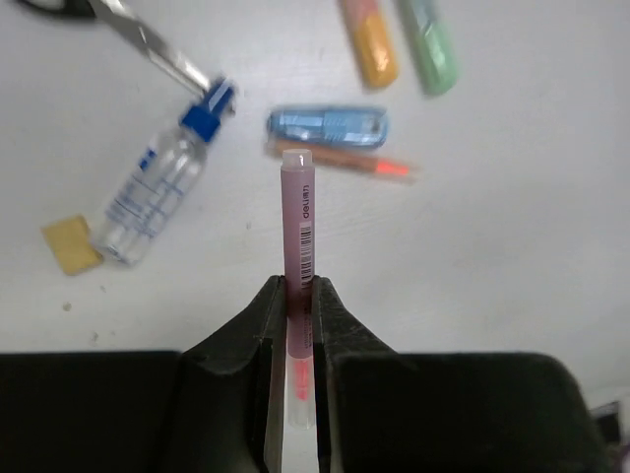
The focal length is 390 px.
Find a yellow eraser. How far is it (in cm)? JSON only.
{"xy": [66, 236], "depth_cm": 23.8}
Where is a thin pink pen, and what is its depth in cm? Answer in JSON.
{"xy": [298, 169], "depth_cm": 12.5}
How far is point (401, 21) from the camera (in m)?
0.284
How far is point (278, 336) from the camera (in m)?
0.087
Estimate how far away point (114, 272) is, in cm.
25.6
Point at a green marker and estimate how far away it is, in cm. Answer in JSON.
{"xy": [429, 41], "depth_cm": 27.6}
